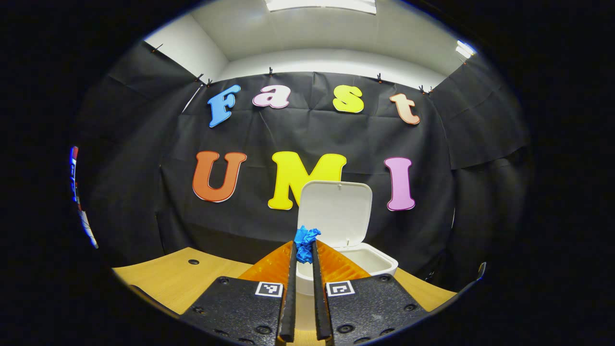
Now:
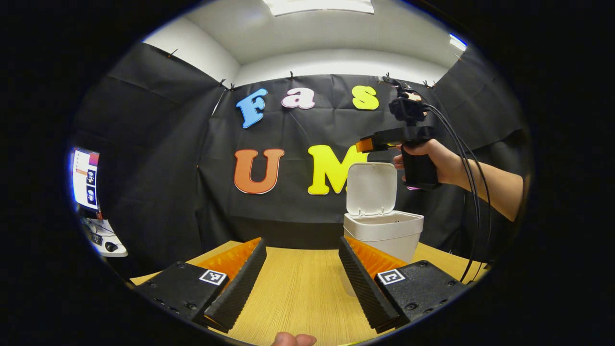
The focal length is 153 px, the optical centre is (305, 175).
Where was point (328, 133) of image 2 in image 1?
[299, 138]
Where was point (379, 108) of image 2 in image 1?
[363, 112]
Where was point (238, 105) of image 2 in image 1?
[209, 101]
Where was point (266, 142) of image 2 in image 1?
[230, 144]
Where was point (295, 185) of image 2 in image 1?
[254, 196]
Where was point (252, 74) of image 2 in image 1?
[237, 70]
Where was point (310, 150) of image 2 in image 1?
[275, 156]
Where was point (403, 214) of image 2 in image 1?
[370, 249]
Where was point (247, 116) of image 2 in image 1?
[216, 113]
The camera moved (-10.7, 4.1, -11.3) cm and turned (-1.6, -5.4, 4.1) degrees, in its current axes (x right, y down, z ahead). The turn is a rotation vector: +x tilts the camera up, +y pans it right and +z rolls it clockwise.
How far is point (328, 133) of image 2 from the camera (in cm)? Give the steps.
Same point in image 1: (299, 138)
Lens distortion: too large to triangulate
Depth ≈ 80.0 cm
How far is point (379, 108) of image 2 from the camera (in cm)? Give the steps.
Same point in image 1: (363, 112)
Lens distortion: too large to triangulate
Depth ≈ 78.3 cm
